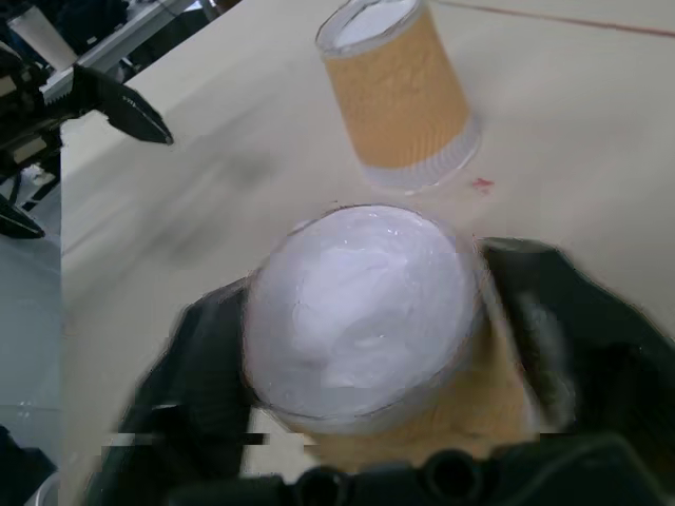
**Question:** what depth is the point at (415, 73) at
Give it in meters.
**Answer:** 0.186 m

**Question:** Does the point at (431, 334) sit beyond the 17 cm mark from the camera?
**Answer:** nope

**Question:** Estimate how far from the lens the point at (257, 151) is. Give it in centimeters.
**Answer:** 30.0 cm

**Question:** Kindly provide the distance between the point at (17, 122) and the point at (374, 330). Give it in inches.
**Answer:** 9.4 in

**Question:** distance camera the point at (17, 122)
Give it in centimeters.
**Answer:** 21.8 cm

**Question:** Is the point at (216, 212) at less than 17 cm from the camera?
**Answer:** nope

